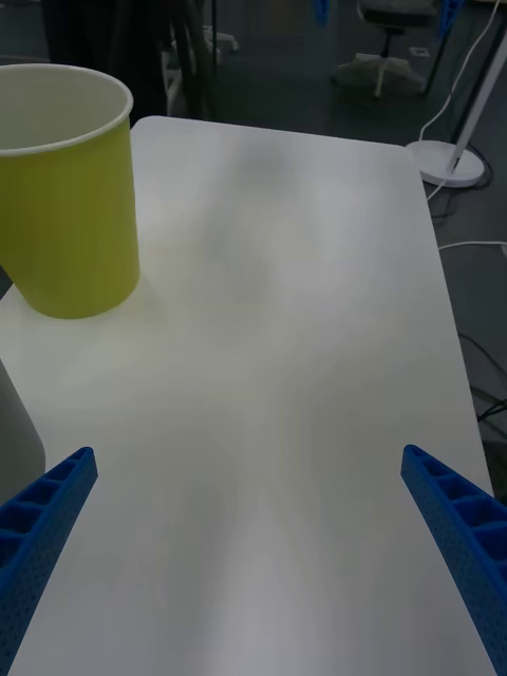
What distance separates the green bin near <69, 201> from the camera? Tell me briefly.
About 396 millimetres.
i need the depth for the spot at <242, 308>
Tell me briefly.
Around 557 millimetres.
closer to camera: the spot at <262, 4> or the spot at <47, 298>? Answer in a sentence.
The spot at <47, 298> is the nearer one.
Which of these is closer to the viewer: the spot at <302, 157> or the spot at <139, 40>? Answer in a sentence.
The spot at <302, 157> sits closer.
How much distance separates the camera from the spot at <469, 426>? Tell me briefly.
Maybe 460 millimetres.
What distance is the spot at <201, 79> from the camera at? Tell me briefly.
Estimated at 1179 millimetres.
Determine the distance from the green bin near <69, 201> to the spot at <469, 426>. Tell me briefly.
Approximately 481 millimetres.
